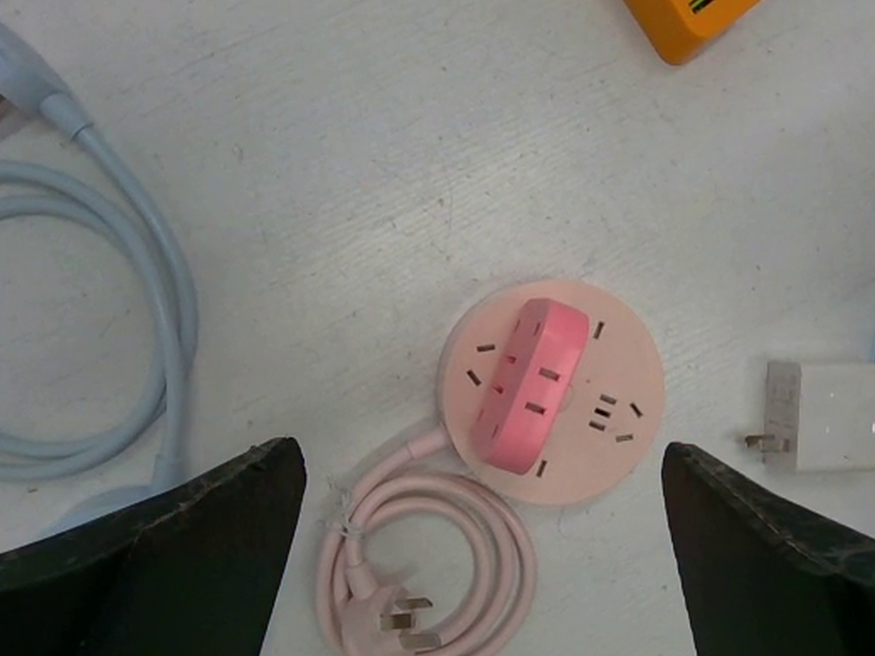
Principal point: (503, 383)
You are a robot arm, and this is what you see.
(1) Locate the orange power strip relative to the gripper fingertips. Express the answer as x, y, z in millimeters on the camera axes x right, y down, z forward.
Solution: [82, -178, 133]
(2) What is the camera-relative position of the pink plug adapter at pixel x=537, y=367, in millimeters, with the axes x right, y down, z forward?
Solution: [12, -5, 229]
